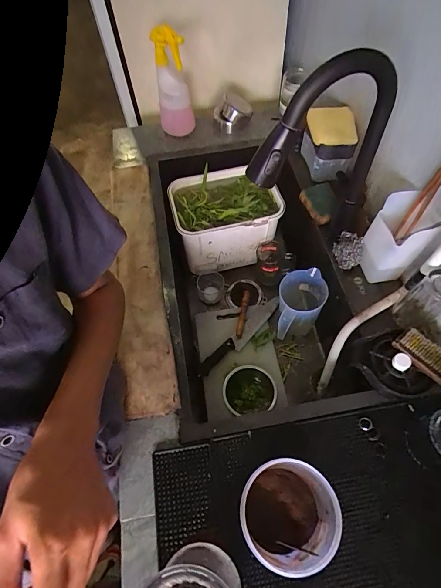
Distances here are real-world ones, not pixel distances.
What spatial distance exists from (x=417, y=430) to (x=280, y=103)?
0.904 meters

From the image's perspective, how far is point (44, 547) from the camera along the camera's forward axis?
0.248m

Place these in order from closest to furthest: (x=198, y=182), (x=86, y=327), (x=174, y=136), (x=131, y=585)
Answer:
(x=86, y=327)
(x=131, y=585)
(x=198, y=182)
(x=174, y=136)

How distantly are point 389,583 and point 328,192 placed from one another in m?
0.727

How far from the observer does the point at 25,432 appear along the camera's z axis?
1.056 feet

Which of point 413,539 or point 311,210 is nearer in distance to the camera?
point 413,539

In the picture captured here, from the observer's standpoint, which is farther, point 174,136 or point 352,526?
point 174,136

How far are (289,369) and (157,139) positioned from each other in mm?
751

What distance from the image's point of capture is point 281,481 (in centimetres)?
51.2

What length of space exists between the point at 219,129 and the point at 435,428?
0.871m

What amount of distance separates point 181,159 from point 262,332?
20.45 inches

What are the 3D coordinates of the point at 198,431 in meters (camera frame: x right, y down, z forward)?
(-0.039, 0.238, 0.589)

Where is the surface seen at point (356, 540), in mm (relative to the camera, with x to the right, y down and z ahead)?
(204, 369, 509)

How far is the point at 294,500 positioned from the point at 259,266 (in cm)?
58.2

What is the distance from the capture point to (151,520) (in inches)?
20.76

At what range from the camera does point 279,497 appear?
512 millimetres

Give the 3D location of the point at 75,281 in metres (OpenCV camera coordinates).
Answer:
(-0.175, -0.015, 0.410)

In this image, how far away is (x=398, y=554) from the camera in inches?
19.60

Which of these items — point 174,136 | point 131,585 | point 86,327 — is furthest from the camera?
point 174,136

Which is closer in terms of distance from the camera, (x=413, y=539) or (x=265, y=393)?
(x=413, y=539)

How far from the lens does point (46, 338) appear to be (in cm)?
35.0

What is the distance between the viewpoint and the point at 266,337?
0.875 meters

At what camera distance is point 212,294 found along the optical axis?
0.901m
